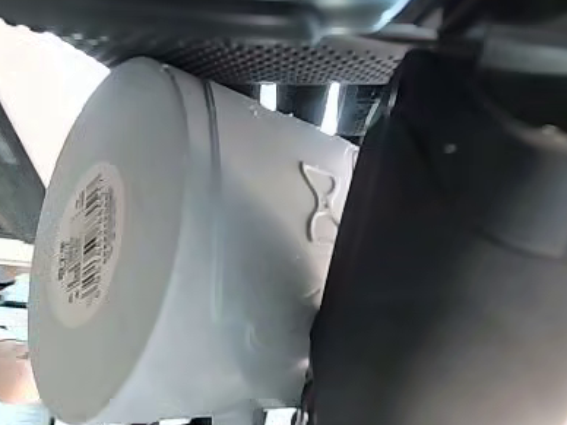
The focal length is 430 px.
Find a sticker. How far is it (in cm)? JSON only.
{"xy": [92, 224], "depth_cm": 8.0}
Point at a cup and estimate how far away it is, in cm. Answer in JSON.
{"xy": [193, 206], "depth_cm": 6.3}
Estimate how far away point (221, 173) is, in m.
0.067
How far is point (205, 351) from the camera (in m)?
0.066
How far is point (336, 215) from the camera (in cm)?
7.9
